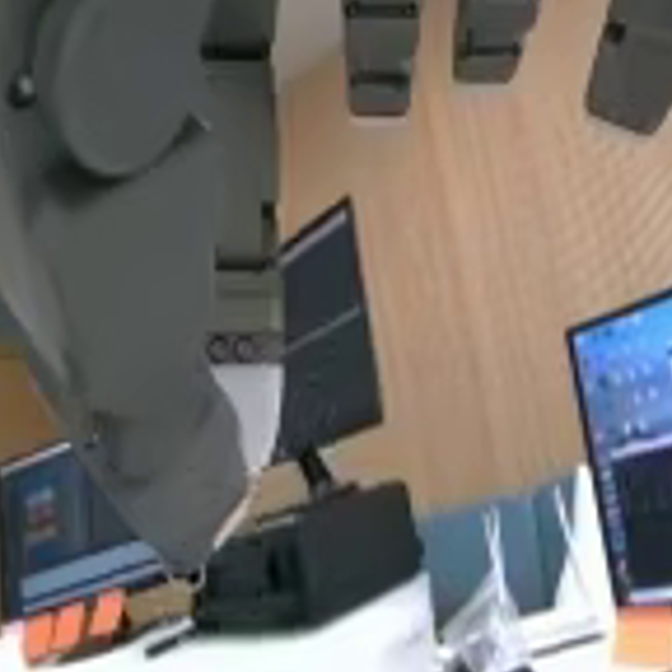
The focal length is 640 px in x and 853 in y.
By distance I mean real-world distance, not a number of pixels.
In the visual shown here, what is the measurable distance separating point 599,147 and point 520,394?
2.660ft

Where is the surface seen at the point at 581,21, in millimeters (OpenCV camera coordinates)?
(992, -963, 2545)

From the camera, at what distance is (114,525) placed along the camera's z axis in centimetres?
155.0

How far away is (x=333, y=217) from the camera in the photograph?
3.960ft

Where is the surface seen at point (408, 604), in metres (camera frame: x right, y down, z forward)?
(0.133, 0.372, 1.186)

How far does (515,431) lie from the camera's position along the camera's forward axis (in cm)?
267.7

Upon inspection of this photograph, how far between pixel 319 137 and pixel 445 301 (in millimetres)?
966

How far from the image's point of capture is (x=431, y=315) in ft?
9.482

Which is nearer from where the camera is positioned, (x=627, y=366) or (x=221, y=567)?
(x=627, y=366)

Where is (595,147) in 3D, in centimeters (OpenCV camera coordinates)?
(102.3, -56.4, 249.6)

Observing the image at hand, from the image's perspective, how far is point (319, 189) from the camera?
10.727 feet

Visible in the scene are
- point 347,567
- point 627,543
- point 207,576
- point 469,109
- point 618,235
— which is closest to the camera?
point 627,543

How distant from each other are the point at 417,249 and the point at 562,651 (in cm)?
194.8

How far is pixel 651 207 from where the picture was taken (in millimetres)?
2382

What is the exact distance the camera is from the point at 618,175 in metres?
2.447

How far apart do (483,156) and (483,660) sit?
6.749ft

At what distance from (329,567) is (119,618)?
0.697 metres

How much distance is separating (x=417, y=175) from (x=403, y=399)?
783 millimetres

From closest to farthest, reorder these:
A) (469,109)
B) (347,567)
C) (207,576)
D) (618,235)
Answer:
(347,567) → (207,576) → (618,235) → (469,109)

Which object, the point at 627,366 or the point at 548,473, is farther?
the point at 548,473

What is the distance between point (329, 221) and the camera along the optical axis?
1218 millimetres

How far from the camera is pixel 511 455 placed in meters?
2.689
